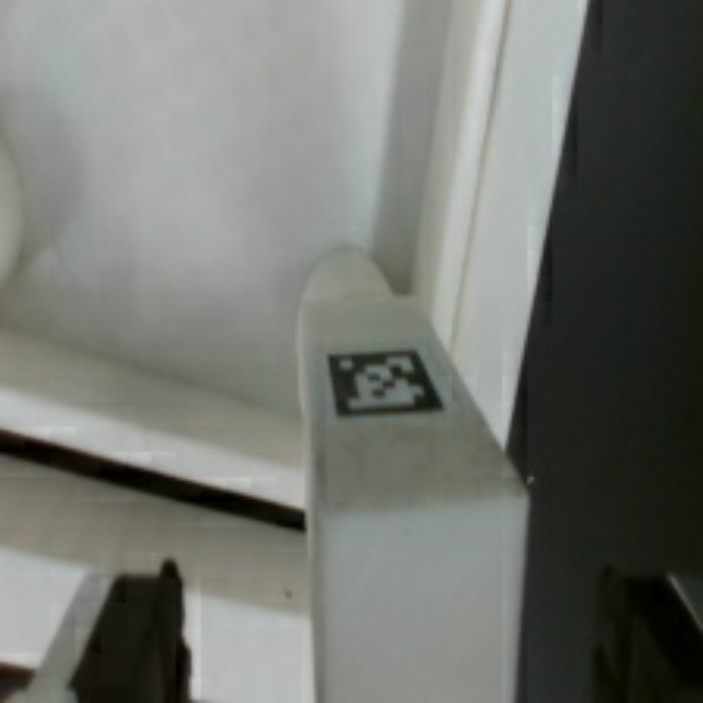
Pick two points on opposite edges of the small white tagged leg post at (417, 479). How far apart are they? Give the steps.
Physical size ~ 3.0 cm
Endpoints: (309, 484), (516, 476)
Size in the image = sqrt((516 - 309)**2 + (484 - 476)**2) = 207 px
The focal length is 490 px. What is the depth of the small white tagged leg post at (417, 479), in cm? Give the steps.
Distance = focal length * physical size / size in the image = 490 * 3.0 / 207 = 7.1 cm
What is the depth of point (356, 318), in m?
0.122
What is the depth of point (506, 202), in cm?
13.6
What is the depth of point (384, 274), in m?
0.162
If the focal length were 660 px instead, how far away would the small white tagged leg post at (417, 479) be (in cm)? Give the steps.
Distance = focal length * physical size / size in the image = 660 * 3.0 / 207 = 9.6 cm
